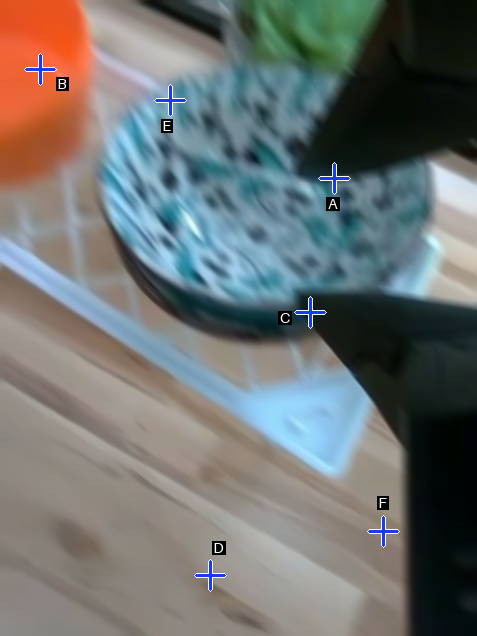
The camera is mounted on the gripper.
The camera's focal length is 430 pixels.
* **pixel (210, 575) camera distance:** 12.7 in.
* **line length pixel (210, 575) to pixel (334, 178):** 12.4 in.
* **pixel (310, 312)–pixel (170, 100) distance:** 4.9 in.
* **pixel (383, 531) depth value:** 13.4 in.
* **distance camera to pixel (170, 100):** 6.7 in.
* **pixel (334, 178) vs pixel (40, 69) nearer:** Pixel (334, 178).
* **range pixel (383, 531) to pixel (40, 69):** 15.2 in.
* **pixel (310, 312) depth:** 3.7 in.
